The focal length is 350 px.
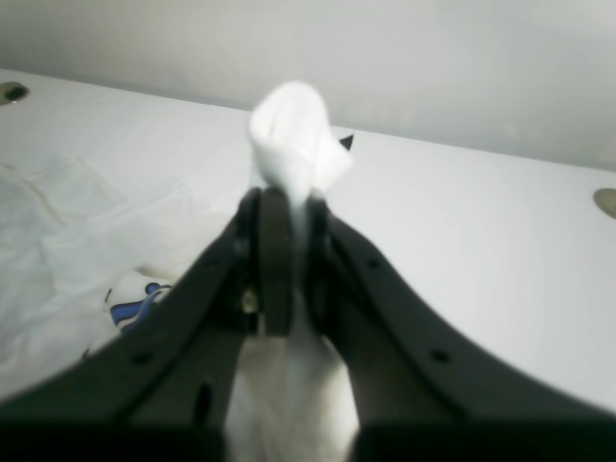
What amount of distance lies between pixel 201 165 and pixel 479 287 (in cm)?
36.2

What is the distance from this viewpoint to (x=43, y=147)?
18.19 inches

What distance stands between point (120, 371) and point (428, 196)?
447 mm

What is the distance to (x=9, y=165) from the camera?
0.431 m

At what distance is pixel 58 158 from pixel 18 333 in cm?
25.7

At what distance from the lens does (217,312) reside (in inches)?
2.91

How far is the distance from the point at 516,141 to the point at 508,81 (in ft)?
0.319

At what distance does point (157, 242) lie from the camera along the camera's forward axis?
0.369 meters

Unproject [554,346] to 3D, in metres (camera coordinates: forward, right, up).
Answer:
(0.330, 0.225, -0.106)

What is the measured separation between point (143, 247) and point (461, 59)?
479mm

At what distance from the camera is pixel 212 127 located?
0.528m

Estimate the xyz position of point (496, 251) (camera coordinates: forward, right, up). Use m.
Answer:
(0.402, 0.211, -0.023)

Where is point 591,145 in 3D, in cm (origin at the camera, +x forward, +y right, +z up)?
(53.4, 41.9, 12.7)

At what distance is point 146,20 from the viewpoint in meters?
0.544

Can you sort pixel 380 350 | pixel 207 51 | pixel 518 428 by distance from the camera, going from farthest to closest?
pixel 207 51, pixel 380 350, pixel 518 428

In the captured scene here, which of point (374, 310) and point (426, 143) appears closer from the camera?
point (374, 310)

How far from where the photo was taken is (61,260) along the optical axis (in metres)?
0.341

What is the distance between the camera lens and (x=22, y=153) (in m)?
0.450

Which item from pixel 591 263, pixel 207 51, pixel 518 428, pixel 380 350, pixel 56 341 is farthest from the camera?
pixel 207 51

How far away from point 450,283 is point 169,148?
1.303ft

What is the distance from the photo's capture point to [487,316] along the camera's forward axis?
345 millimetres

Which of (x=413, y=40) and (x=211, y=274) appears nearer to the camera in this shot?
(x=211, y=274)

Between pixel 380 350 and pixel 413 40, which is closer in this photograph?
pixel 380 350
